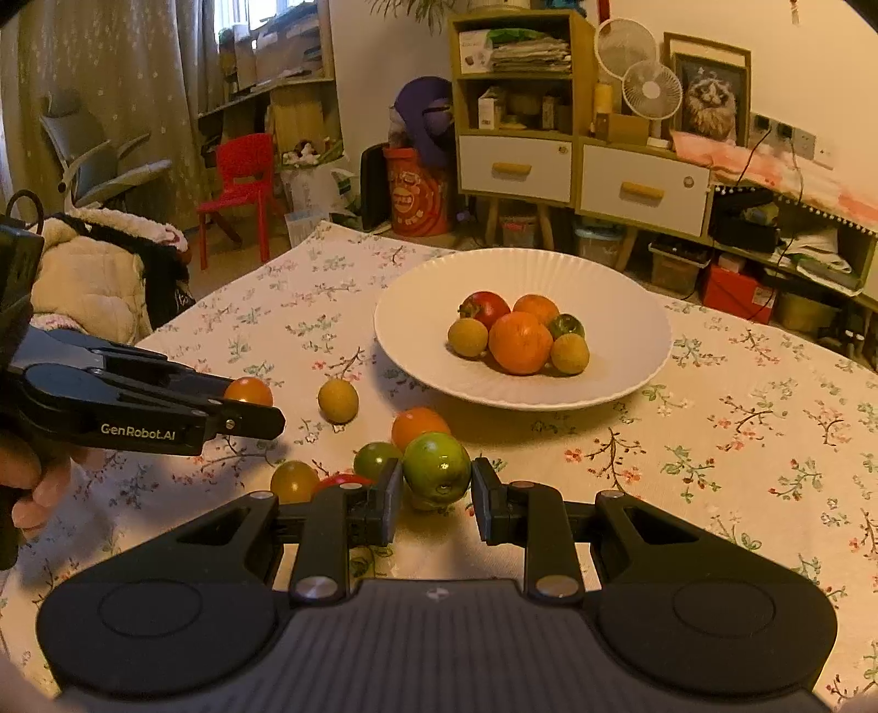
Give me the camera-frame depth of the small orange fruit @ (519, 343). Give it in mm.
I'd say 257 millimetres.
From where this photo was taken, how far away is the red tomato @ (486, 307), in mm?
That's 287 millimetres.
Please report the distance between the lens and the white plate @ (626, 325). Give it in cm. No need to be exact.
Depth: 28 centimetres.
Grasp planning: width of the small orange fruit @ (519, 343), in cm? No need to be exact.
About 4 centimetres across.
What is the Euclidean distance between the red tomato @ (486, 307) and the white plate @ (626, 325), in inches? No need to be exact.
It's about 4 inches.
